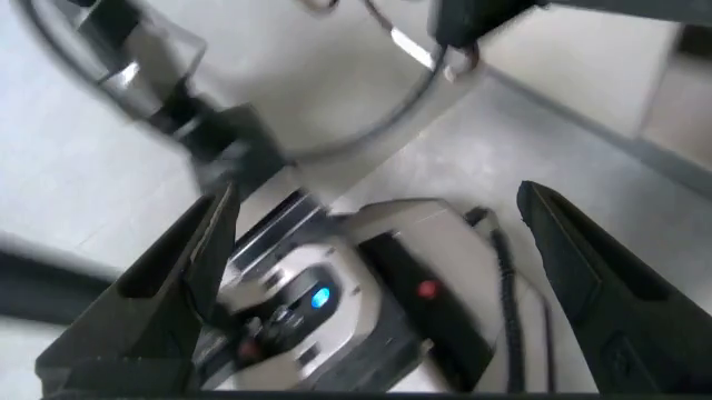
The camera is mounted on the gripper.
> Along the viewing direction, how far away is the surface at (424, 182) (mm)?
About 997 mm from the camera.
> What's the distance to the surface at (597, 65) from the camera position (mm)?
Depth: 550 mm.
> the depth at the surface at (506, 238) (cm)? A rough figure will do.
About 82 cm.
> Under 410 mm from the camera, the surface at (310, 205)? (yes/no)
No.
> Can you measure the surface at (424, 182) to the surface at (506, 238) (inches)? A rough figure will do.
Somewhere around 11 in.
